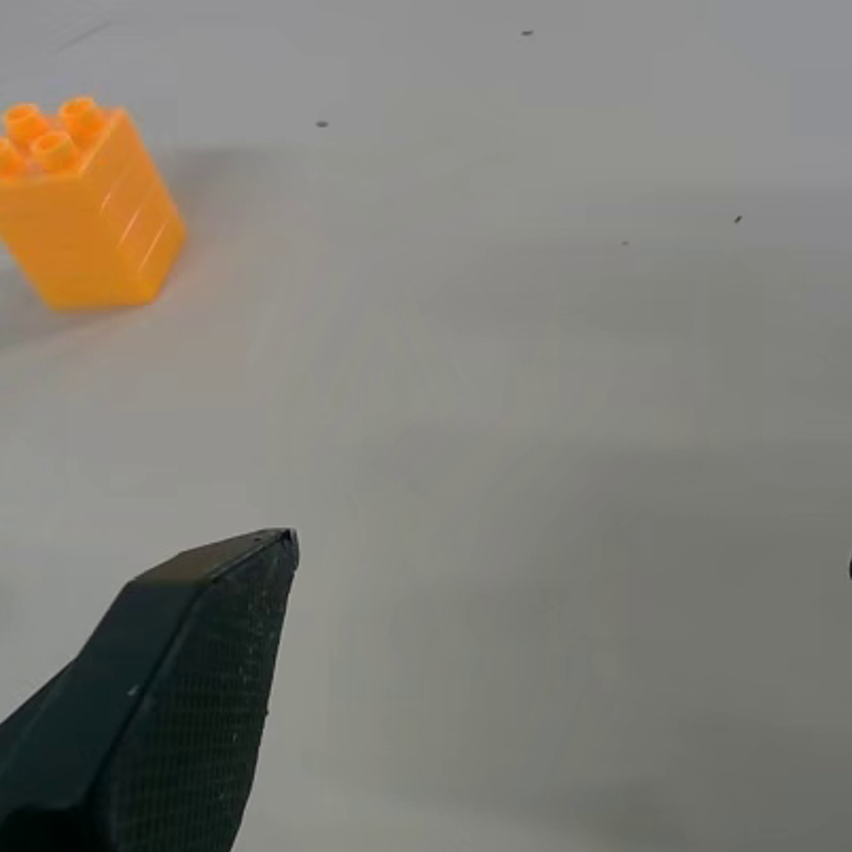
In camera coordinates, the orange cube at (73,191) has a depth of 20.8 cm.
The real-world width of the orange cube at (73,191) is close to 4.4 cm.
